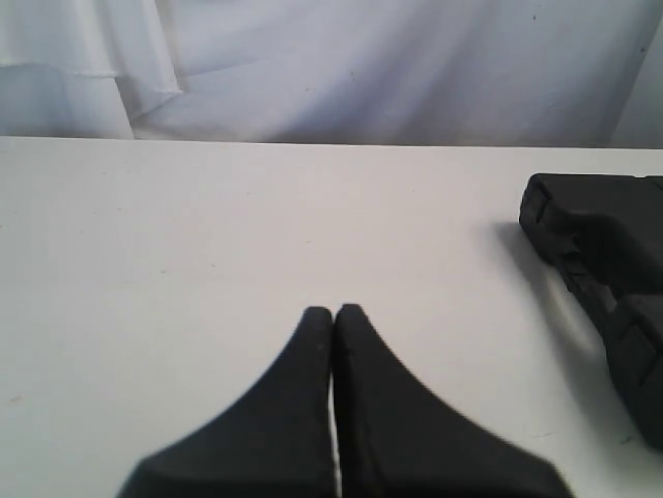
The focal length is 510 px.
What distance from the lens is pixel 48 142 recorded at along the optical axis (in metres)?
0.69

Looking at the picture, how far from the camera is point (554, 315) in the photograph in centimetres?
40.4

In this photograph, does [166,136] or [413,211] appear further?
[166,136]

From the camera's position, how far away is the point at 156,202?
0.55m

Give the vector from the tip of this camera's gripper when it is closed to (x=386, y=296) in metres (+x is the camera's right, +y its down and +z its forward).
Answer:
(0.046, 0.026, 0.303)

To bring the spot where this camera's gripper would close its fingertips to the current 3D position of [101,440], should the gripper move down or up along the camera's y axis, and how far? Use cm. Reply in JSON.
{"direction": "down", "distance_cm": 9.6}

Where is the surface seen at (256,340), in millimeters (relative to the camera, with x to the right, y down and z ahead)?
(-54, 85, 378)

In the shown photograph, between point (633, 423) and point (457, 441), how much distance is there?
325 millimetres

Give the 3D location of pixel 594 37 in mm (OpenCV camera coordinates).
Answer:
(410, -291, 799)

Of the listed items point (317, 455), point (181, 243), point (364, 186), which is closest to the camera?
point (317, 455)

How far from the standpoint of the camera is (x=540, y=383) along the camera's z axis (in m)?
0.35

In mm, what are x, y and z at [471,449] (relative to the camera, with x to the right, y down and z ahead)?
(17, 26, 60)

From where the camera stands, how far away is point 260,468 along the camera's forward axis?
54 millimetres

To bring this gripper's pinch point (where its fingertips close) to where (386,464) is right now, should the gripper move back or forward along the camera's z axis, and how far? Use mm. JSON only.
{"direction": "back", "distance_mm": 64}

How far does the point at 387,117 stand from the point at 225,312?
0.55 meters

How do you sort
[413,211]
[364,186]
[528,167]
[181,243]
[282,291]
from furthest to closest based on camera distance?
[528,167] > [364,186] > [413,211] > [181,243] > [282,291]

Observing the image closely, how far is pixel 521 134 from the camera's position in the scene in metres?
0.88

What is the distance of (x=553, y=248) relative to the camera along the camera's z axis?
1.414ft

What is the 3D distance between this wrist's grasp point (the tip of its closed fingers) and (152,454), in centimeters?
22.5

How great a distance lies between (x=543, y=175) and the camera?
1.596ft

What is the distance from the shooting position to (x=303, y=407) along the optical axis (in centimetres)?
7.3

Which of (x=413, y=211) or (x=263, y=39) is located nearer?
(x=413, y=211)

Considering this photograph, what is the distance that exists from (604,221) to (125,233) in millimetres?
430

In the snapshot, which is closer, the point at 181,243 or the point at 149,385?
the point at 149,385

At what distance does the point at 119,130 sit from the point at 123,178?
0.25 m

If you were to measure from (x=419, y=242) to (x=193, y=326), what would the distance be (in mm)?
224

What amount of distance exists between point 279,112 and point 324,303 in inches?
19.51
